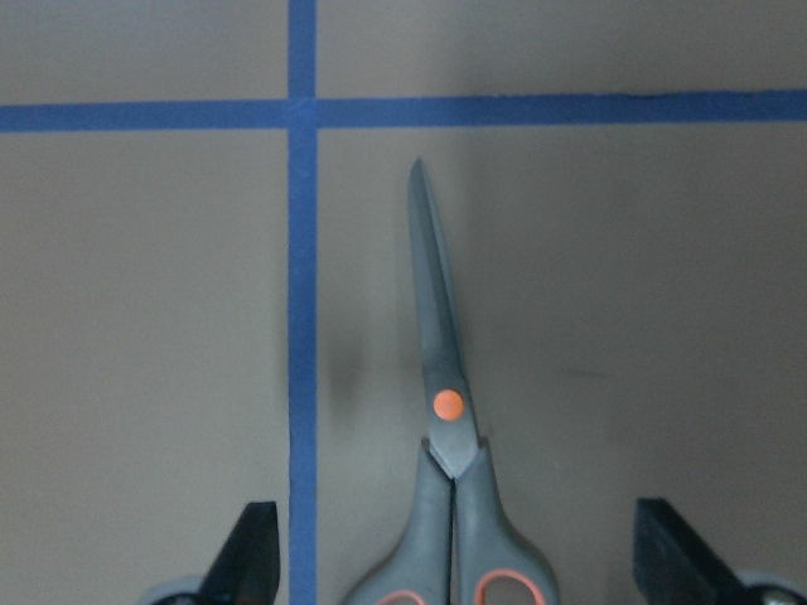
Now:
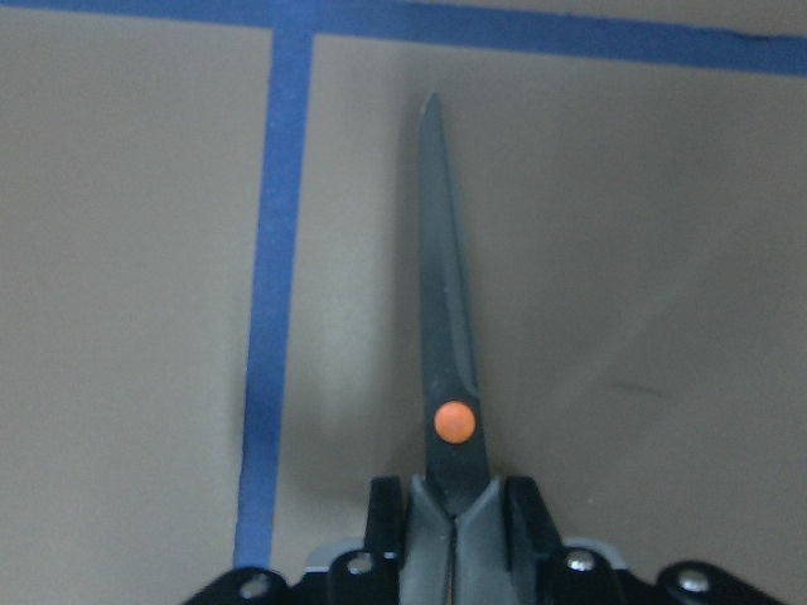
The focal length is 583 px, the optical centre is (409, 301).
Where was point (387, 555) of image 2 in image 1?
on the gripper
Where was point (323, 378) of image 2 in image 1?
[345, 380]
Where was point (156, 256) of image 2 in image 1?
[217, 300]
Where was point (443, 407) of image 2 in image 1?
[439, 394]
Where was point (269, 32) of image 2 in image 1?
[284, 131]
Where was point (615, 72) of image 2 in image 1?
[542, 133]
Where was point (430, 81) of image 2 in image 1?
[405, 154]
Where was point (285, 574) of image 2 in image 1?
[329, 532]
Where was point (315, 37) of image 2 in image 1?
[319, 131]
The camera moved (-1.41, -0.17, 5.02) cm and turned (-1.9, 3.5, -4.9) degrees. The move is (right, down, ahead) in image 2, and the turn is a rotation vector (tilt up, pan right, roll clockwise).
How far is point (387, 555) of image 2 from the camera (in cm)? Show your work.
Same point in image 1: it moves with the camera, so can't triangulate
Depth by eye ≈ 11.9 cm
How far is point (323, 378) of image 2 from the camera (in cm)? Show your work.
Same point in image 1: (345, 380)
Lens distortion: small
Without the rotation = (345, 380) rotated by (1.9, -3.5, 4.9) degrees = (303, 354)
Disparity in y = 354 - 378 = -24 px
Pixels from centre = 354 - 301 = 53 px
Depth = (focal length · move down - pixels from centre · move ahead) / disparity = (583 · (-0.17) - 53 · 5.02) / (-24) = (-99.11 - 266.06) / (-24) = -365.17 / (-24) = 15.2 cm
